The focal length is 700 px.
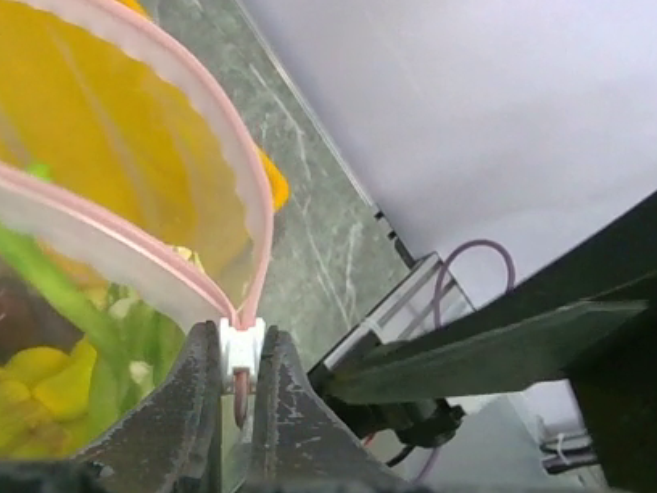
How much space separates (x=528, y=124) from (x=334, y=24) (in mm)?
260

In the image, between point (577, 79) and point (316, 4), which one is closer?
point (577, 79)

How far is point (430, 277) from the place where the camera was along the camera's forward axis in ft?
2.885

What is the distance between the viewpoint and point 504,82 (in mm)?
770

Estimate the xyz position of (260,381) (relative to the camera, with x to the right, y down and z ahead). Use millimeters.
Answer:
(-11, 22, 111)

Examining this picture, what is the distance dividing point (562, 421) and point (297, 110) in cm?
51.9

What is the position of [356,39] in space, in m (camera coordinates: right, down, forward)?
(0.032, -0.246, 0.837)

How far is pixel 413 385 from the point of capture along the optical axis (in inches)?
7.32

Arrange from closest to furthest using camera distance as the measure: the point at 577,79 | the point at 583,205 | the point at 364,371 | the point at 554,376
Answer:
the point at 364,371
the point at 554,376
the point at 577,79
the point at 583,205

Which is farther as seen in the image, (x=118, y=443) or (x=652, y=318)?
(x=652, y=318)

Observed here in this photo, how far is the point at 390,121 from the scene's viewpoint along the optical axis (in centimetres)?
86.1

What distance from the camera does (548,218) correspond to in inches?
31.94

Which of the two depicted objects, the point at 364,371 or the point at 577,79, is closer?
the point at 364,371

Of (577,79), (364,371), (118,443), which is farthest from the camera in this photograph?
(577,79)

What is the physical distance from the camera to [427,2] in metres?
0.776

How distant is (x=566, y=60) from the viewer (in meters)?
0.729

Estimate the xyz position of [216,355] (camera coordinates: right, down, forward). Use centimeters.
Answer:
(-2.0, 1.9, 12.3)

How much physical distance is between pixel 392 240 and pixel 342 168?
109 mm

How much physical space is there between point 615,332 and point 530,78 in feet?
2.048

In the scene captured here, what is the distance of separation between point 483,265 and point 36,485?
0.876 metres

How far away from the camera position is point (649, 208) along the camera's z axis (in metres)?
0.162

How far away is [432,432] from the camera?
0.578 meters

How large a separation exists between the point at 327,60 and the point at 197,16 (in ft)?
0.570
